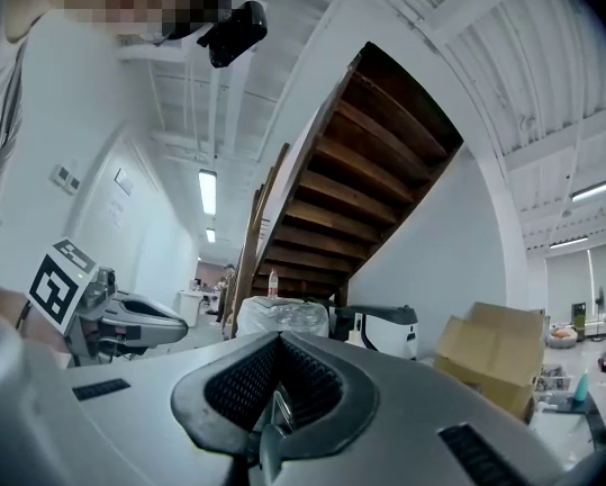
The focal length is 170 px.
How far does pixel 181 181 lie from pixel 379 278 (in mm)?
2991

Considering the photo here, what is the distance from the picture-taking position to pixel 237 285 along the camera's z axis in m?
1.71

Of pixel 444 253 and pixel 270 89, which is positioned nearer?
pixel 270 89

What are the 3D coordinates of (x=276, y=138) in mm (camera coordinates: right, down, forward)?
(-210, -866, 1272)

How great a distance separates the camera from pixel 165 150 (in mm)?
1317

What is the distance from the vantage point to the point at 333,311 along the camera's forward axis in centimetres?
171.1

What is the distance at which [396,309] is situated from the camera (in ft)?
4.01

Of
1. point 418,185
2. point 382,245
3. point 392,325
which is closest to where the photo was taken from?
point 392,325

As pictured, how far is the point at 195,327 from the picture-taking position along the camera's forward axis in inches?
115.21

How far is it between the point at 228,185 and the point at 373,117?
196.6 centimetres

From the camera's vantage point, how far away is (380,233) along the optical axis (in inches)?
72.86

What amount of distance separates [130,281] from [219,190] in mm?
1723

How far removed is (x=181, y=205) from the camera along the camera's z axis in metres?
2.37

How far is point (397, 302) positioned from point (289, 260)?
1.20m

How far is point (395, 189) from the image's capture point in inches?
55.15

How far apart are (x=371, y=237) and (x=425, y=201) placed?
655 mm

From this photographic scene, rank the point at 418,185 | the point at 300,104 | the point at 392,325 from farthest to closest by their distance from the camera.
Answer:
the point at 418,185 > the point at 392,325 > the point at 300,104

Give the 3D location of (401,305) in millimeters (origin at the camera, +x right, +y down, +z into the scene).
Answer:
(997, 614, 1536)

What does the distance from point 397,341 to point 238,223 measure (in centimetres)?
318.5

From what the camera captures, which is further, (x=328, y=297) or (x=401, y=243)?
(x=328, y=297)

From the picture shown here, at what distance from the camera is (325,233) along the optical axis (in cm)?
172.4

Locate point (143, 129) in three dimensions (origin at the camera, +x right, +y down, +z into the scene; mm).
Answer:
(-1302, -965, 901)

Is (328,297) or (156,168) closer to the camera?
(156,168)
